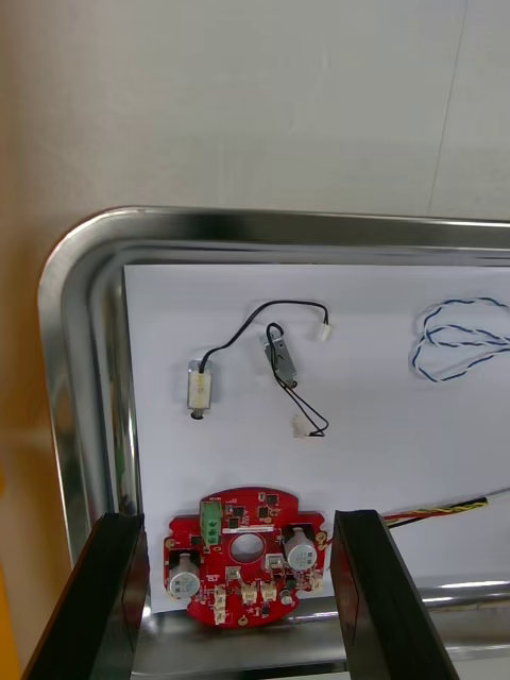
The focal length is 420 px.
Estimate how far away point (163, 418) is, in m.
0.205
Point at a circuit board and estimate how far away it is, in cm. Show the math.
Pixel: (249, 556)
Opposite edges: (164, 557), (324, 557)
Apparent span = 324 - 164 = 160 px
True span ~ 9.1 cm
Depth = focal length * true span / apparent span = 420 * 9.1 / 160 = 23.9 cm
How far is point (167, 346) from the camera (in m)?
0.193
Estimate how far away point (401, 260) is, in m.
0.189
